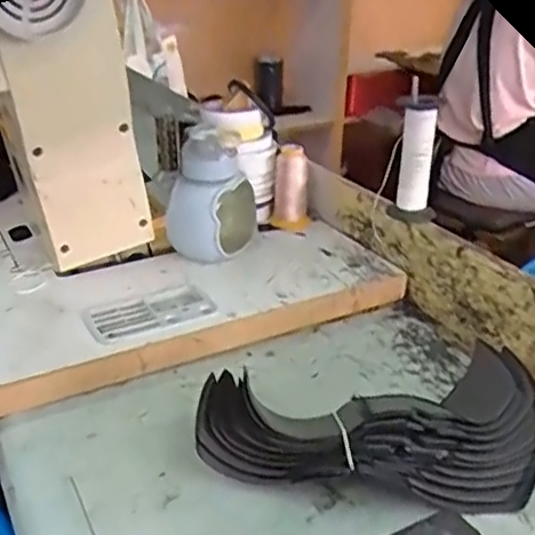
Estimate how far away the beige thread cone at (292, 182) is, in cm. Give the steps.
Opposite edges: (297, 144), (289, 230)
Real size ~ 12.6 cm
Size in the image = sqrt((297 - 289)**2 + (230 - 144)**2) = 86 px
Focal length ~ 680 px
Distance from the camera = focal length * real size / size in the image = 680 * 12.6 / 86 = 99.6 cm
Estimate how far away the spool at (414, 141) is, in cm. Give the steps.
Opposite edges: (416, 76), (409, 223)
Real size ~ 18.0 cm
Size in the image = sqrt((416 - 409)**2 + (223 - 76)**2) = 147 px
Distance from the camera = focal length * real size / size in the image = 680 * 18.0 / 147 = 83.3 cm
